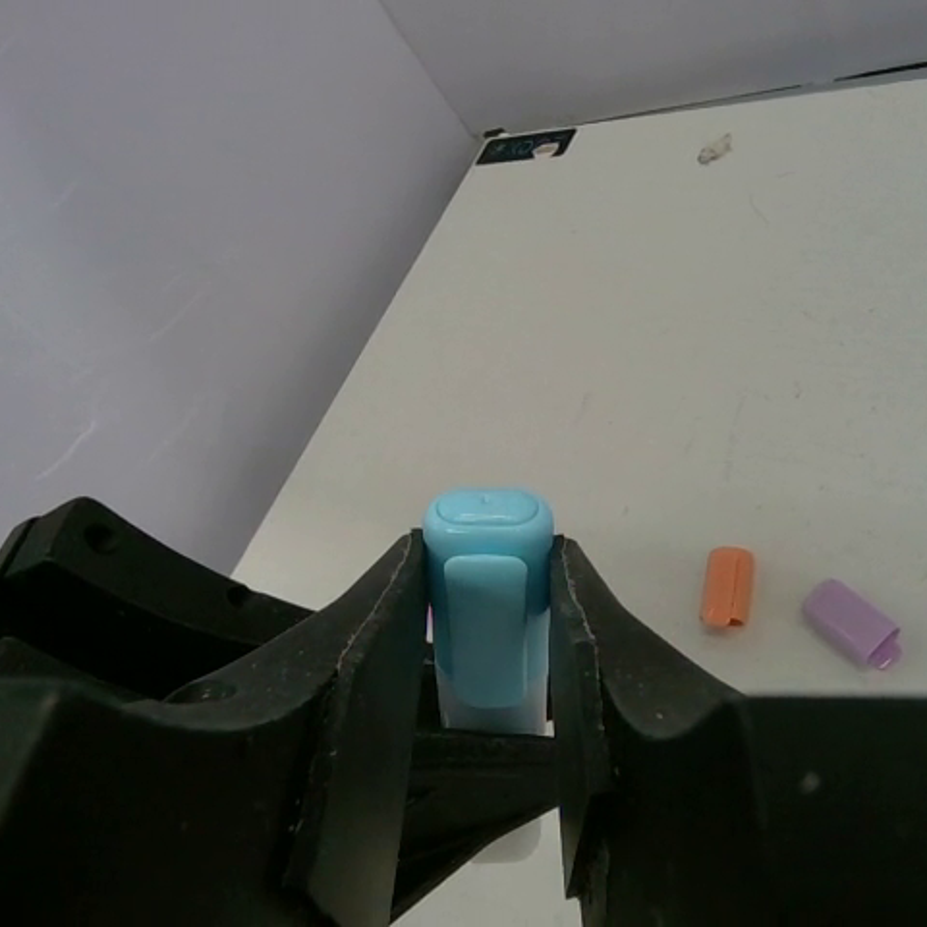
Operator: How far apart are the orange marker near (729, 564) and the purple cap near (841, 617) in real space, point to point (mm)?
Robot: 62 mm
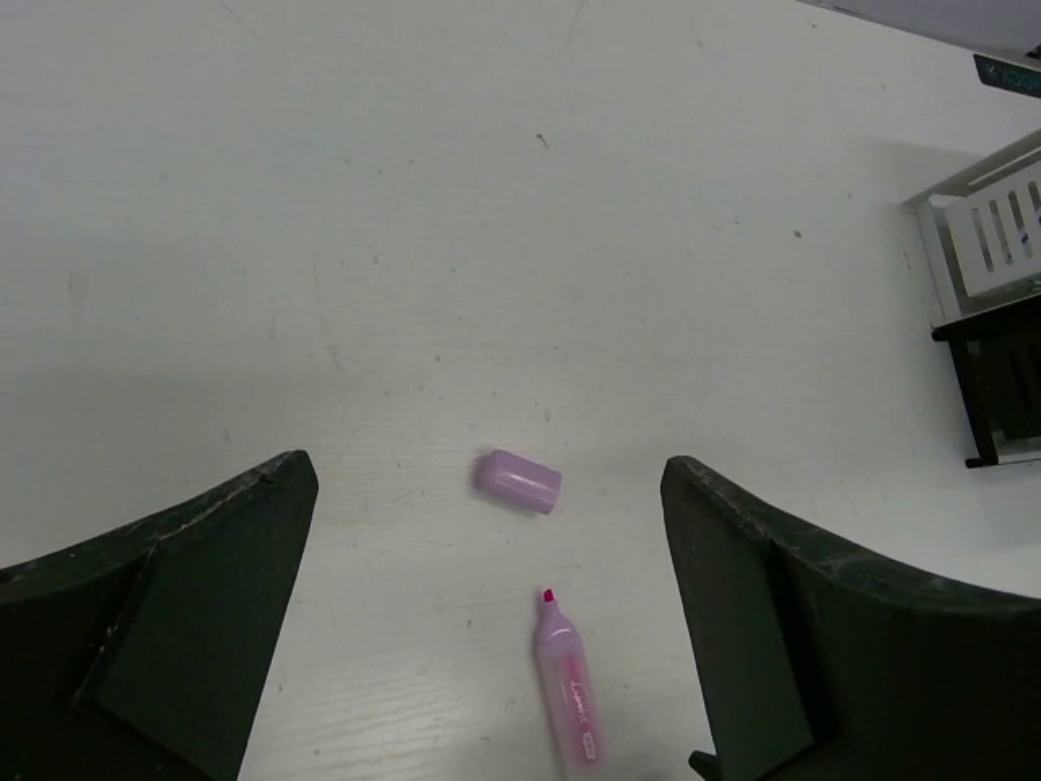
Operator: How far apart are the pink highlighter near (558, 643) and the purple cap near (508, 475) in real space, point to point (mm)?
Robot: 88 mm
